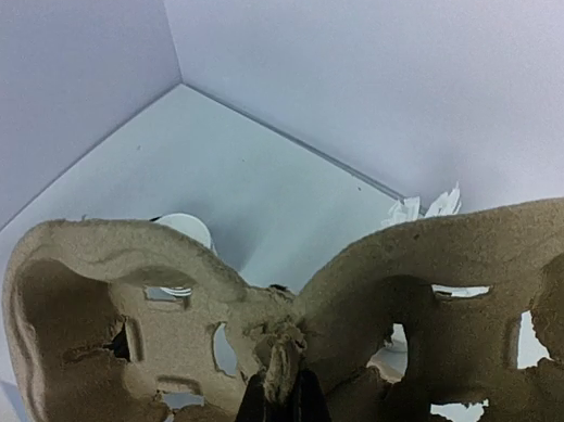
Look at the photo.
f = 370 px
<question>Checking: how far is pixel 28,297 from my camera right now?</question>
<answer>Estimated at 4.3 inches.</answer>
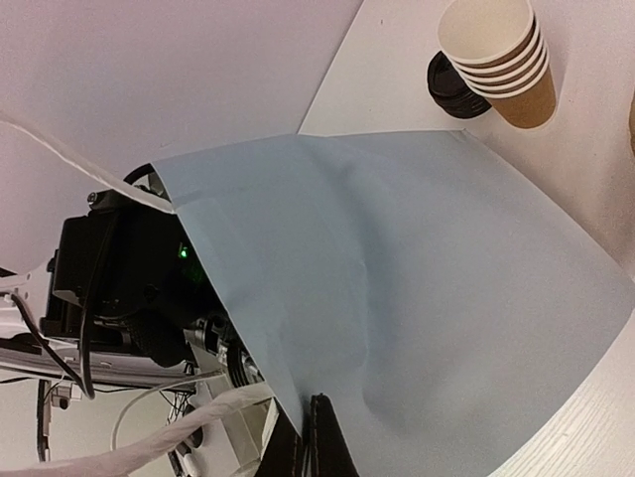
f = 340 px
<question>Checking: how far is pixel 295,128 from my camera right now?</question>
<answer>Estimated at 24.9 inches.</answer>
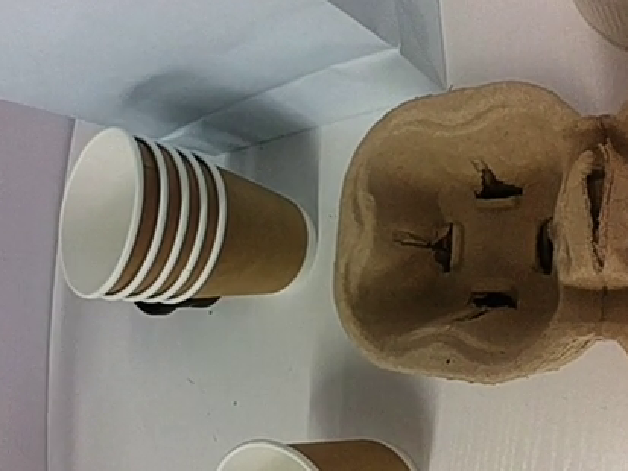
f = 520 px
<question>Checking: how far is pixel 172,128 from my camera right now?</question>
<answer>Estimated at 14.4 inches.</answer>
